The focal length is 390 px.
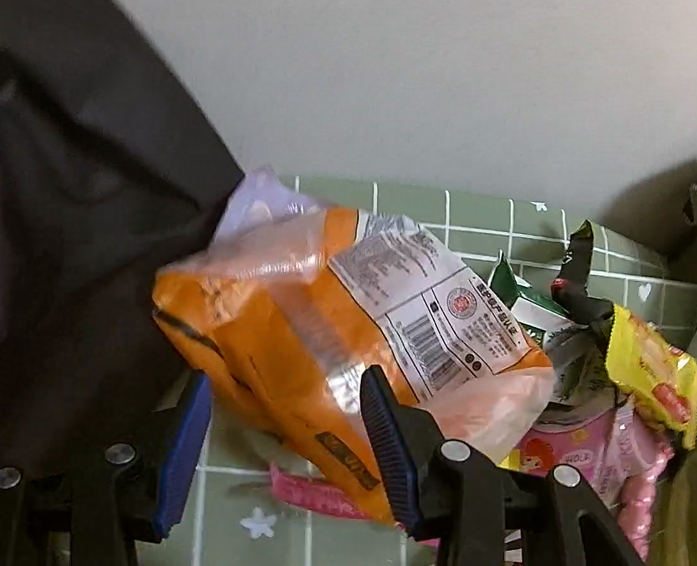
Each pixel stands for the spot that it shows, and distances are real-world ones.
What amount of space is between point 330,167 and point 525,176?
0.137 meters

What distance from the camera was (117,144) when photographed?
0.130 m

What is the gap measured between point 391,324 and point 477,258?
112 millimetres

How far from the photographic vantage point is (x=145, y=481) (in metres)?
0.063

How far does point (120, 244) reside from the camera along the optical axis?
6.87 inches

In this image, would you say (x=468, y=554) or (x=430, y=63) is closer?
(x=468, y=554)

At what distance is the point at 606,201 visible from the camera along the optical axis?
0.270m

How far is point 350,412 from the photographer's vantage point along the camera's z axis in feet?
0.464

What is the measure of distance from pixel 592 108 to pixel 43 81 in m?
0.287

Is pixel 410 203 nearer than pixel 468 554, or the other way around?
pixel 468 554

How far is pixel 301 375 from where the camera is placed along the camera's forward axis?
0.475 feet

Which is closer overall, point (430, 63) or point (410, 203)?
point (430, 63)

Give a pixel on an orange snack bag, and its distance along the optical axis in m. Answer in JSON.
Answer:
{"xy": [320, 324], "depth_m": 0.158}

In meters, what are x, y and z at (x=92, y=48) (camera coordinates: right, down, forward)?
(-0.089, -0.089, 0.102)

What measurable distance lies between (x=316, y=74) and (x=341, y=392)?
0.153 m

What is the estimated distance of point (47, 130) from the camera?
10.9 centimetres

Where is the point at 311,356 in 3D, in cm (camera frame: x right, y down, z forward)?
(-1.4, 2.8, 14.8)

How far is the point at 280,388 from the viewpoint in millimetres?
143
